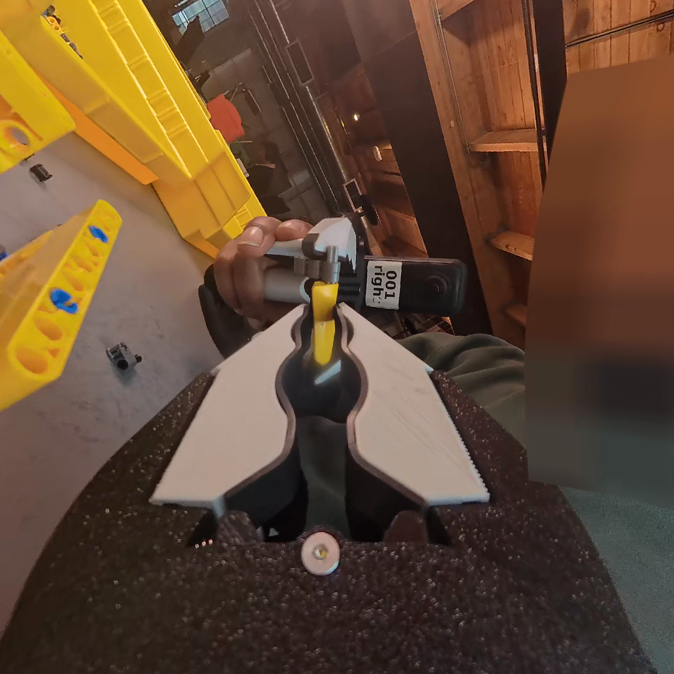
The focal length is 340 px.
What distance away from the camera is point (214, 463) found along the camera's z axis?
0.07 metres

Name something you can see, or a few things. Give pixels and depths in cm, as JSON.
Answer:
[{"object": "thin yellow beam", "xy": [322, 332], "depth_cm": 14.4}, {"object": "long yellow beam", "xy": [16, 321], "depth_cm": 5.2}]

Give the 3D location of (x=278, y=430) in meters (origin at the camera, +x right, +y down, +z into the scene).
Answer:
(-0.014, 0.022, 0.077)

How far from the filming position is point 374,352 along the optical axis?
0.10m

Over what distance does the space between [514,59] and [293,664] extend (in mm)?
4344

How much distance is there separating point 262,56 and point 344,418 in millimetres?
5553

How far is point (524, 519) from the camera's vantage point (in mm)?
61

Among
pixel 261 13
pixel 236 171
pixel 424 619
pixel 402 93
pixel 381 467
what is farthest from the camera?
pixel 261 13

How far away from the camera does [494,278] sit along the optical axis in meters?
4.81

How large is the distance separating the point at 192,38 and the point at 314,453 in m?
3.37

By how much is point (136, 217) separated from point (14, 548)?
11.78 inches

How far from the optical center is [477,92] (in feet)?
12.26

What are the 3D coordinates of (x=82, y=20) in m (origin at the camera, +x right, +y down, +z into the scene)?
(-0.293, -0.365, 0.385)

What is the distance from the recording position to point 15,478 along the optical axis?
0.10 m

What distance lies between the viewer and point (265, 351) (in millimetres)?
103

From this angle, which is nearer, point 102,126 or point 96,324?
point 96,324

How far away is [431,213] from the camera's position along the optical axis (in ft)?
14.06

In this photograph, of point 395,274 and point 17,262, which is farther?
point 395,274
